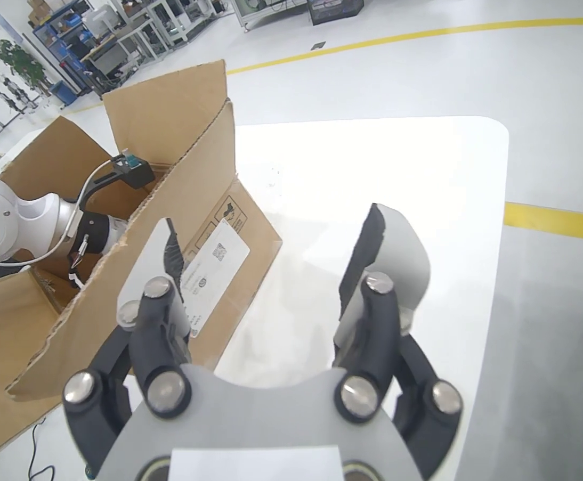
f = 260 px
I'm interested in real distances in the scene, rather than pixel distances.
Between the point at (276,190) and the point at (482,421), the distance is 0.764 metres.
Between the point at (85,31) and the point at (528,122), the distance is 6.093 metres.
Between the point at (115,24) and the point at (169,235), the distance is 5.897 metres.
